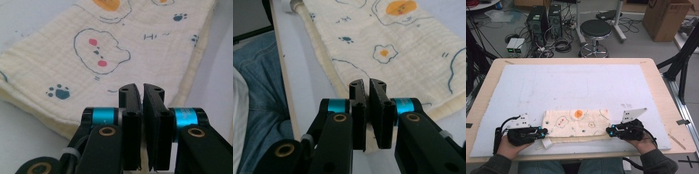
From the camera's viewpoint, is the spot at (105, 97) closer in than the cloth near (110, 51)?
yes
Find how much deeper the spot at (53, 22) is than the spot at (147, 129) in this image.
From the viewpoint, the spot at (53, 22) is farther than the spot at (147, 129) by approximately 103 millimetres.
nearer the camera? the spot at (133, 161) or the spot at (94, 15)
Of the spot at (94, 15) and the spot at (133, 161), the one nearer the lens is the spot at (133, 161).
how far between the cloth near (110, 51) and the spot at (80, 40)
distance from the cloth near (110, 51) to the spot at (80, 40) is roughly 31 millimetres
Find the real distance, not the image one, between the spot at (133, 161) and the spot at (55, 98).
The distance of the spot at (133, 161) from the spot at (55, 98) is about 77 millimetres.
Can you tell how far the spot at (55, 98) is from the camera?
The distance from the camera to the spot at (55, 98) is 134 millimetres.
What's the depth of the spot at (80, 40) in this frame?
The spot at (80, 40) lies at roughly 191 millimetres from the camera.
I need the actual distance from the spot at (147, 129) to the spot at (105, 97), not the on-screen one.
A straight line from the spot at (147, 129) to the spot at (105, 97) would be 71 millimetres long.
